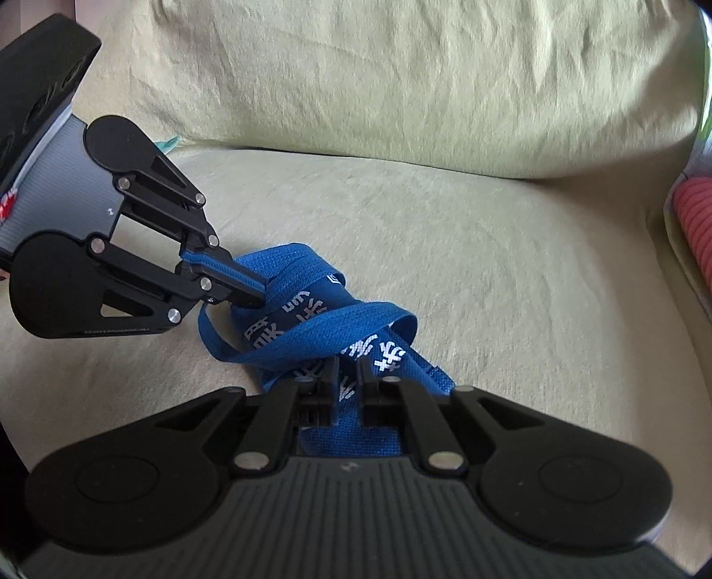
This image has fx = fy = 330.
Of the back cushion at <400, 79> and the spot at pixel <440, 356>, the one farther from the camera is the back cushion at <400, 79>.
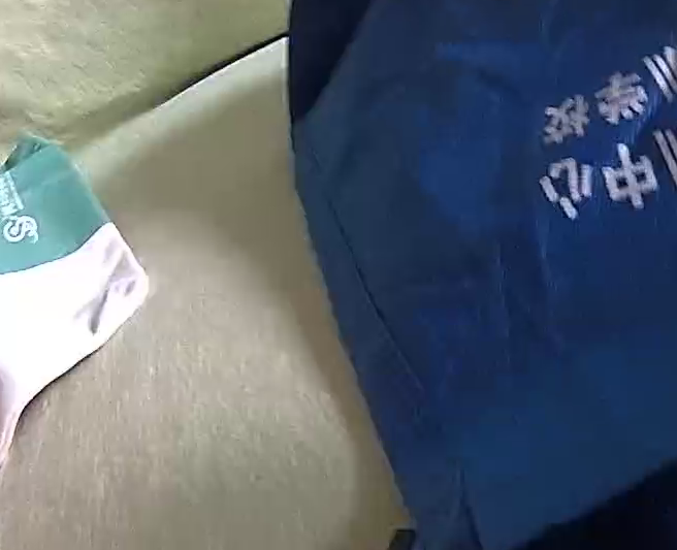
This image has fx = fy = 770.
Of the pale green cushioned seat at <199, 421> and the spot at pixel <266, 86>, the one farther from the camera is the spot at pixel <266, 86>.
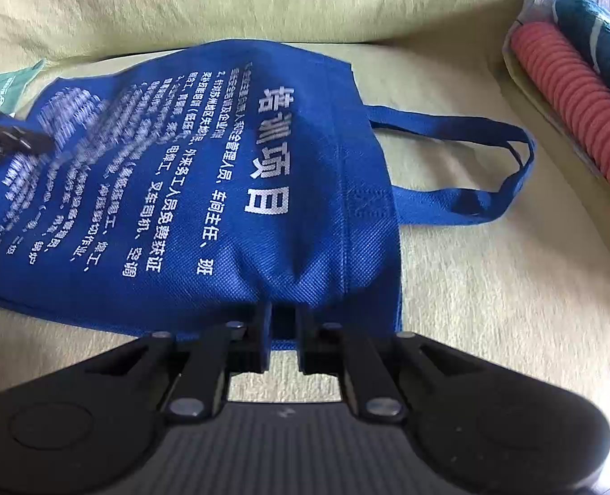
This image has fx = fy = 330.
Of the spot at pixel <111, 55> and the blue shopping bag at <212, 193>, the one farther from the camera is the spot at pixel <111, 55>.
